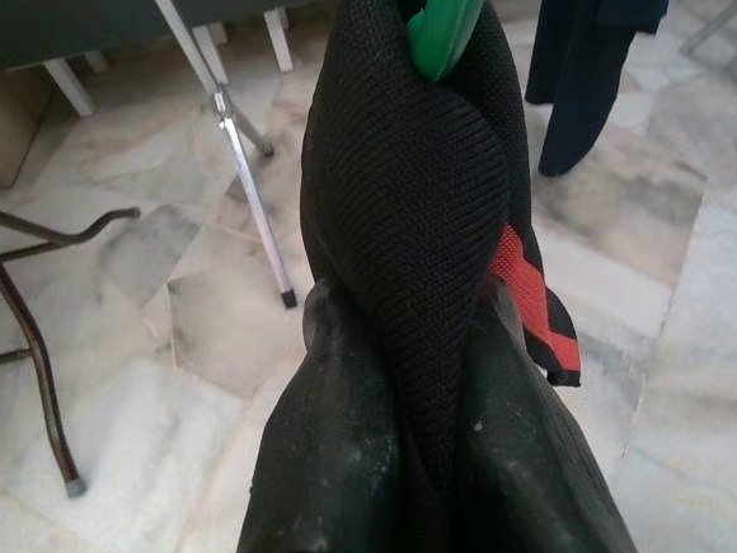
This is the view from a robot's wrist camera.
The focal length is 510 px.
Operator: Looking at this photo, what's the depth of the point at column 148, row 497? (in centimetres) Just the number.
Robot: 75.8
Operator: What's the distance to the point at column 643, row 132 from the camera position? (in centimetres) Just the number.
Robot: 107.1
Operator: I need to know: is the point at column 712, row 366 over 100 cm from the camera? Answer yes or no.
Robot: no
